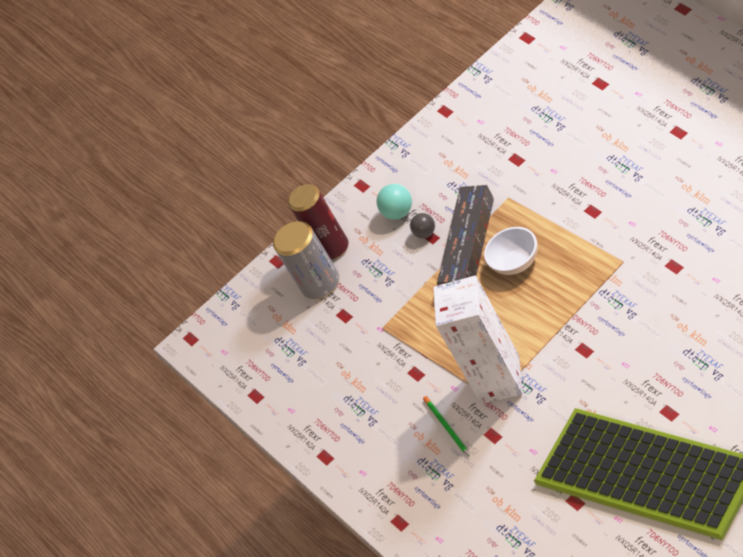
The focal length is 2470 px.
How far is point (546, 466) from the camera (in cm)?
349.3
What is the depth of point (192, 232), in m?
5.113
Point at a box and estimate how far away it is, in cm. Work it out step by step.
Pixel: (466, 233)
Edges: (449, 232), (484, 240)
Size in the image = sqrt((484 - 449)^2 + (240 - 232)^2) = 36 px
Physical size: about 5.5 cm
Distance = focal length * physical size / size in the image = 2470 * 5.5 / 36 = 377.4 cm
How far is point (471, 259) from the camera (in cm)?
376.6
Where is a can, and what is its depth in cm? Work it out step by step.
Pixel: (306, 260)
Edges: (284, 225), (328, 294)
Size in the image = sqrt((328 - 284)^2 + (294 - 225)^2) = 82 px
Physical size: about 13.2 cm
Distance = focal length * physical size / size in the image = 2470 * 13.2 / 82 = 397.6 cm
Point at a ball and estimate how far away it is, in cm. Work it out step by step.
Pixel: (394, 201)
Edges: (394, 183), (394, 219)
Size in the image = 219 - 183 = 36 px
Physical size: about 5.6 cm
Distance = focal length * physical size / size in the image = 2470 * 5.6 / 36 = 384.2 cm
